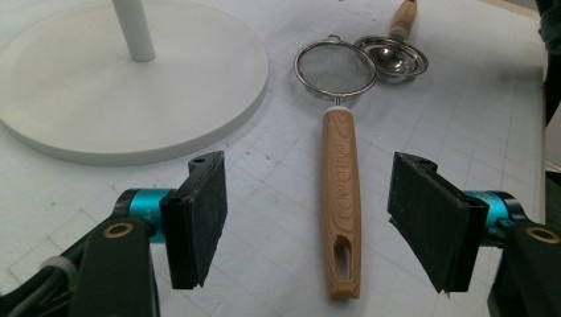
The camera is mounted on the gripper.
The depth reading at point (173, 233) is 0.07 metres.
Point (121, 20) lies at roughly 0.21 metres from the camera.
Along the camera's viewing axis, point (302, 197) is 0.18 metres out.
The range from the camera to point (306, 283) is 0.15 metres.
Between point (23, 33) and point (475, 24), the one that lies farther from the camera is point (475, 24).
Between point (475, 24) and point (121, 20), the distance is 0.43 metres.
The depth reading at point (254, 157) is 0.20 metres.
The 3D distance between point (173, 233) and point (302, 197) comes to 0.12 metres.
